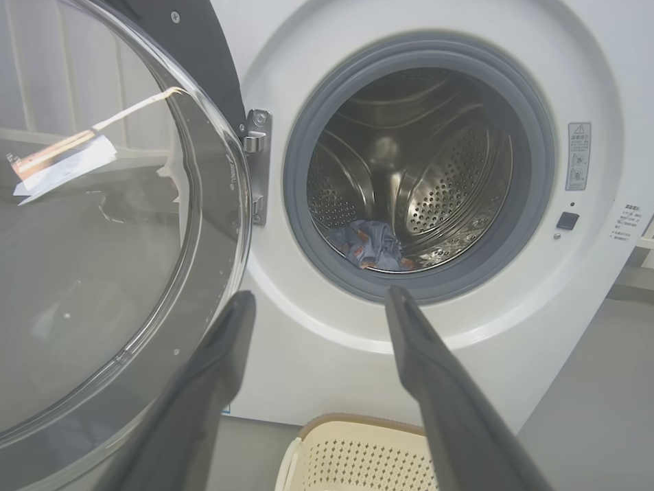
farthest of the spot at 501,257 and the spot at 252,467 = the spot at 252,467
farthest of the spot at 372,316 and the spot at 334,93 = the spot at 372,316
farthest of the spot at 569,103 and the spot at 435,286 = the spot at 435,286
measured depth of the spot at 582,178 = 373 mm
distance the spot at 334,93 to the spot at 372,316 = 298 mm
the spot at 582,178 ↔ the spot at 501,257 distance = 127 mm
